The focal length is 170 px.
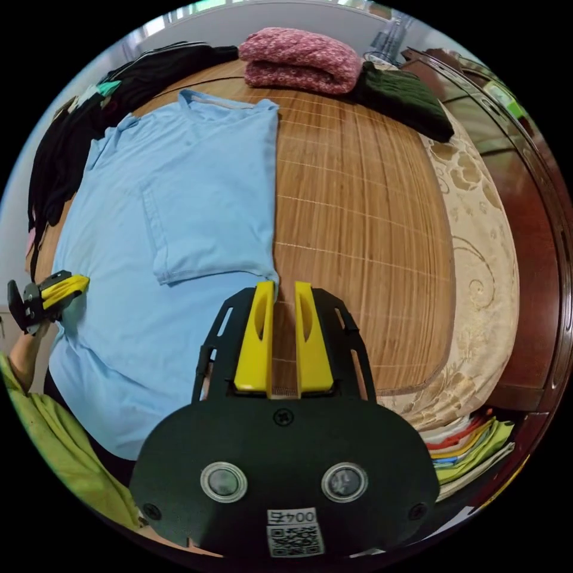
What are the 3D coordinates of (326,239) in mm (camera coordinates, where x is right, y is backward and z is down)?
(52, -208, -67)

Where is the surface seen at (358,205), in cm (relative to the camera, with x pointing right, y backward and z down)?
(10.6, -21.5, -12.5)

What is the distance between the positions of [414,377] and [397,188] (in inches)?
12.53

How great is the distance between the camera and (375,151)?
0.746ft

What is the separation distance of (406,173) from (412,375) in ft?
1.199

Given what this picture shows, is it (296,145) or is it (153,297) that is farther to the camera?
(296,145)

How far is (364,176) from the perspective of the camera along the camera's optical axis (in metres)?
0.220

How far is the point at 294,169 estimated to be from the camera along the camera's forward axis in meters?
0.213

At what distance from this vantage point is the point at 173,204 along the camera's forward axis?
0.190m

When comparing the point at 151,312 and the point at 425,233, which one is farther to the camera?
the point at 425,233

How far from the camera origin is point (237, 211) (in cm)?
18.5

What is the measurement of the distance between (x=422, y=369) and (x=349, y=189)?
1.006 feet

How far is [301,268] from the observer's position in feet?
0.663

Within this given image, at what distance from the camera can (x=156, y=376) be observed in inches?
6.87

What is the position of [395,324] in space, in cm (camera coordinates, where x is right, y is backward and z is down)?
(15.2, -20.0, 4.8)

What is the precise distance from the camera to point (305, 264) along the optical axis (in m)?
0.203

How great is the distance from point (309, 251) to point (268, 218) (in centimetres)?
6.6

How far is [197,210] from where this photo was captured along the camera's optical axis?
0.617ft

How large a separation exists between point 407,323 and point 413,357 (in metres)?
0.057

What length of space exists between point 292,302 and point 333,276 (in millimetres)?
62
